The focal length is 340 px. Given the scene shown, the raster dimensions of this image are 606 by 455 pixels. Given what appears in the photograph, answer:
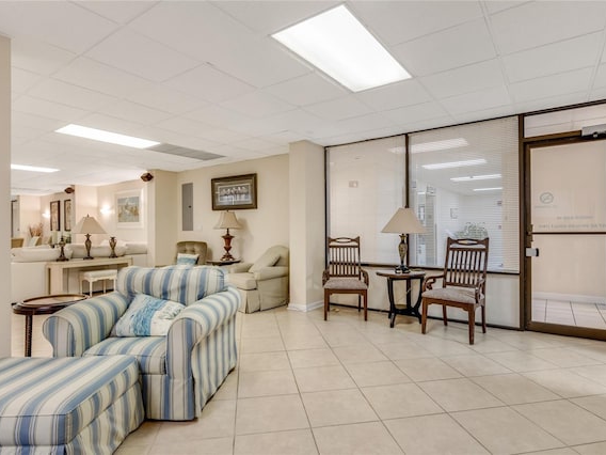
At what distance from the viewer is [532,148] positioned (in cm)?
413

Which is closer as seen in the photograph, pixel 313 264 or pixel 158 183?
pixel 313 264

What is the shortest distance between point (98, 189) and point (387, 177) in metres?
8.83

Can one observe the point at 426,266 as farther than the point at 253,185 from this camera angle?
No

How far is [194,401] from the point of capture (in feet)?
7.32

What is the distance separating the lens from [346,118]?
4259 mm

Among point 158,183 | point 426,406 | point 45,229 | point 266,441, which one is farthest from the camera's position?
point 45,229

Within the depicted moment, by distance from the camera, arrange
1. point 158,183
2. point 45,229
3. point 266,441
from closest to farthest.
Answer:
1. point 266,441
2. point 158,183
3. point 45,229

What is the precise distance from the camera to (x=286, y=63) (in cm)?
281

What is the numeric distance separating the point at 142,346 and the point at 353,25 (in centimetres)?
267

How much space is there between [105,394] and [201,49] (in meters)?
2.38

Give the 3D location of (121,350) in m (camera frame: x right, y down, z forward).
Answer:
(-1.22, 0.83, 2.28)

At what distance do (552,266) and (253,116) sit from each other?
4093 mm

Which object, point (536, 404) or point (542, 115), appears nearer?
point (536, 404)

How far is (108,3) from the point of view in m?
2.05

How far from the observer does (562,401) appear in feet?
8.12

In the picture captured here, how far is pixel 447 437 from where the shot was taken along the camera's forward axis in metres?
2.06

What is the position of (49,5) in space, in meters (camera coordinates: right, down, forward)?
(-1.54, -1.35, 2.08)

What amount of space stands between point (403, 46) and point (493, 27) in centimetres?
60

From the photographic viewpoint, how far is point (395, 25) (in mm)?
2320

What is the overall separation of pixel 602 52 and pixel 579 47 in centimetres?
26

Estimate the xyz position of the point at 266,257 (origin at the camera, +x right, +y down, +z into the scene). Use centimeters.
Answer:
(-63, 52, 579)

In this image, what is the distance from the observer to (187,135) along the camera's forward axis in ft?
16.2
